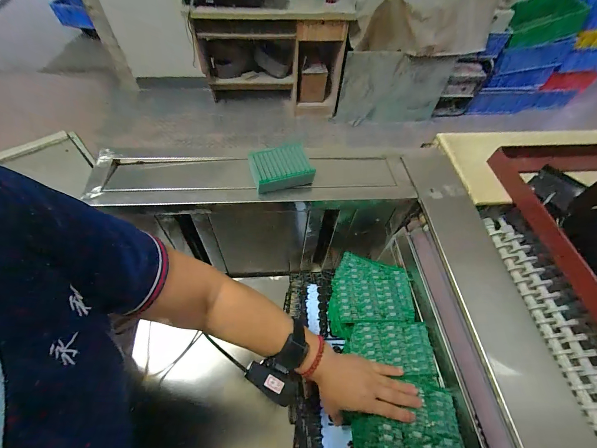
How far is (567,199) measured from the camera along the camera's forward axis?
1.700 feet

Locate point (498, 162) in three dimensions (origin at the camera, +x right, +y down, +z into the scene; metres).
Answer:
(0.423, -0.130, 0.585)

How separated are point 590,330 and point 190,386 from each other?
95.3 centimetres

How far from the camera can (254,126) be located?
2580 millimetres

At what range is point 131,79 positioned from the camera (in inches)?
91.63

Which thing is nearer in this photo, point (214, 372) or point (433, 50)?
point (214, 372)

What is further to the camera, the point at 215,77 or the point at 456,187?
the point at 215,77

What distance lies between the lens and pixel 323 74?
218.7 centimetres

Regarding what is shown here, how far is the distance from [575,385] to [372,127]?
8.401ft

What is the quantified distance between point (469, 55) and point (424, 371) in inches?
102.09

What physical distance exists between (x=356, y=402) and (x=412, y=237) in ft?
1.060

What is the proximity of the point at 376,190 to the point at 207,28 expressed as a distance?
5.914 feet

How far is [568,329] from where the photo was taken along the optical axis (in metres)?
0.468

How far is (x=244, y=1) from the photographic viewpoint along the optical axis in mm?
1743

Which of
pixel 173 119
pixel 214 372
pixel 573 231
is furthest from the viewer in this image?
pixel 173 119

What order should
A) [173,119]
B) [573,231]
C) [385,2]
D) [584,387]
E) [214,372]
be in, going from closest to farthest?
1. [584,387]
2. [573,231]
3. [214,372]
4. [385,2]
5. [173,119]

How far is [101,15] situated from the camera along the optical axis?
2.021 meters

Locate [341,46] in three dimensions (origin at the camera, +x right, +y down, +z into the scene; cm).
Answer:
(33.2, -136.3, 212.1)

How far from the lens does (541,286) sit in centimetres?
51.1

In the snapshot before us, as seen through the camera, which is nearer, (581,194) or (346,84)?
(581,194)

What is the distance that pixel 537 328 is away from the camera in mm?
466

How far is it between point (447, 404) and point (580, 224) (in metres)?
0.396

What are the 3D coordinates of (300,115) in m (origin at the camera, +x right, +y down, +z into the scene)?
(0.022, -0.994, 2.540)
